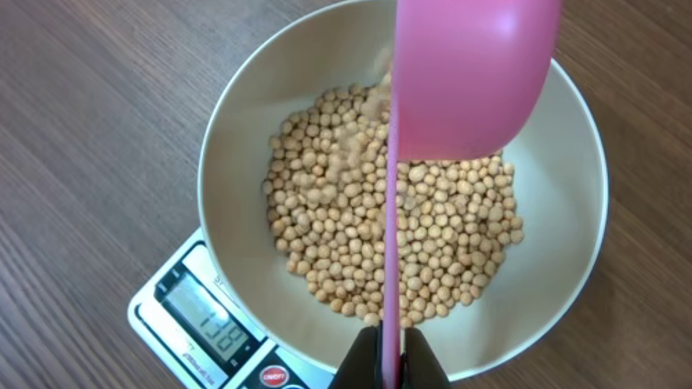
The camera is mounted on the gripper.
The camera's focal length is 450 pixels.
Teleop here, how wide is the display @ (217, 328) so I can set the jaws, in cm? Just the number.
1.9
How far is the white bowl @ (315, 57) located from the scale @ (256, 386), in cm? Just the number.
17.5
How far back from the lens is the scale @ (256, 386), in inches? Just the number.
9.3
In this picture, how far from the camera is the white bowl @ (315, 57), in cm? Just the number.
22.3
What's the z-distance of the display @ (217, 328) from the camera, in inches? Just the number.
9.6
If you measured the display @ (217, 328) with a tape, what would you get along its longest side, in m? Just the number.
0.052
